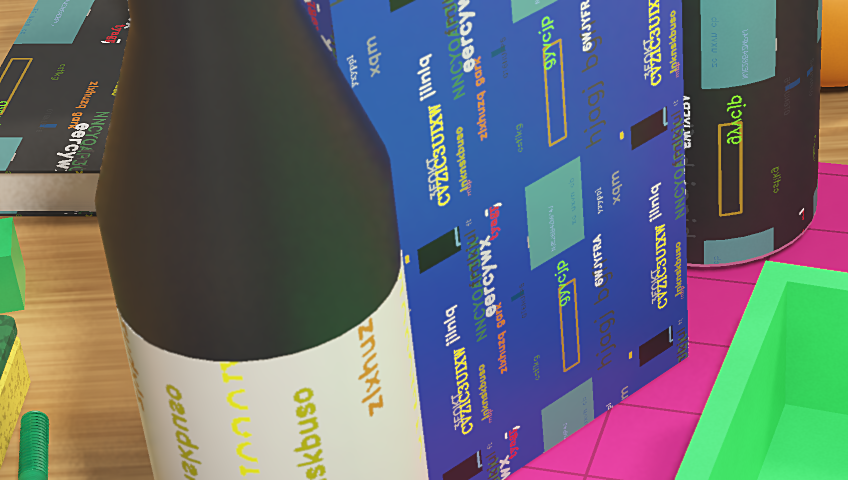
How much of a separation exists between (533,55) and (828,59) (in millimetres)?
201

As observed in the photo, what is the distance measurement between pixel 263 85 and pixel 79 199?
28.4 cm

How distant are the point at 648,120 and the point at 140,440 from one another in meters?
0.166

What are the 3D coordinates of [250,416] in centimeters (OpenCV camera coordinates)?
(-3.5, 3.5, 41.7)

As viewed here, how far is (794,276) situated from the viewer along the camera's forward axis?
532mm

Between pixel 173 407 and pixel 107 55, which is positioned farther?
pixel 107 55

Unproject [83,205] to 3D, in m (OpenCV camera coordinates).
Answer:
(-0.108, -0.011, 0.661)

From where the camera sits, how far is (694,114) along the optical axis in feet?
1.886

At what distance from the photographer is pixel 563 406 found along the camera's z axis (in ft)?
1.797

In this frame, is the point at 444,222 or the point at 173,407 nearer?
the point at 173,407

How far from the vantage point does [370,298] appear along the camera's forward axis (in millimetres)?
415

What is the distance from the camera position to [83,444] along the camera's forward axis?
0.571m

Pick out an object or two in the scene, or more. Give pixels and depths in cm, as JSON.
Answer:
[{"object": "bolt", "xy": [34, 446], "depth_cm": 55.8}]

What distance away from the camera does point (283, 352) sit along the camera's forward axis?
0.408 m

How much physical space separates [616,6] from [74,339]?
0.205 m

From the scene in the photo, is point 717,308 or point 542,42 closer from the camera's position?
point 542,42

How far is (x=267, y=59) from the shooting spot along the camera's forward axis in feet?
1.271

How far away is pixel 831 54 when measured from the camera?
655mm
